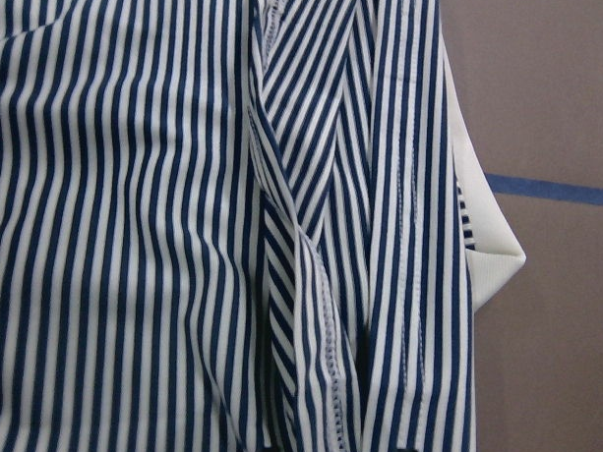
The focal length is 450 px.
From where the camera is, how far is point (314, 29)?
21.2cm

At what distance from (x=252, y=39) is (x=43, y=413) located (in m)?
0.167

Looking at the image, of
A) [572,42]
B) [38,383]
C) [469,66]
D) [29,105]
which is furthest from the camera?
[572,42]

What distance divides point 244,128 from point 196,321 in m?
0.082

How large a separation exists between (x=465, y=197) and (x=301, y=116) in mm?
80

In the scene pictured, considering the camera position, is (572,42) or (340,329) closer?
(340,329)

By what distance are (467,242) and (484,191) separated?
26mm

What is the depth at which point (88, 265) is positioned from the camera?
6.49 inches

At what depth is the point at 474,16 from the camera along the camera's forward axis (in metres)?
0.262

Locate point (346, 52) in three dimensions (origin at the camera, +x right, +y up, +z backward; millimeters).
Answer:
(21, 80, -211)

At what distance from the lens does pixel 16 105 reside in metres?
0.175

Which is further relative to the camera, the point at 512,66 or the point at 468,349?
the point at 512,66

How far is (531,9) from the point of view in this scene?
27.5cm

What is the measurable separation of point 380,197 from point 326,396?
8.0cm

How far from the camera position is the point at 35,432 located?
150mm

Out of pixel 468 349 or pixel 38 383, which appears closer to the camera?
pixel 38 383

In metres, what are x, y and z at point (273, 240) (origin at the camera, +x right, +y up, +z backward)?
(-0.011, -0.005, -0.174)

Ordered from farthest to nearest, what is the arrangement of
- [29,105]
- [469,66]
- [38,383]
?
[469,66], [29,105], [38,383]

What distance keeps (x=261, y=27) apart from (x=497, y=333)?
0.573 ft

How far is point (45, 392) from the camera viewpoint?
15.3cm

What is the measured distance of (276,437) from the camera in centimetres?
16.3

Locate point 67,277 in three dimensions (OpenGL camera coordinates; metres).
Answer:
(-0.084, -0.018, -0.162)

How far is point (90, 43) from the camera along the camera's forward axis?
0.626 ft
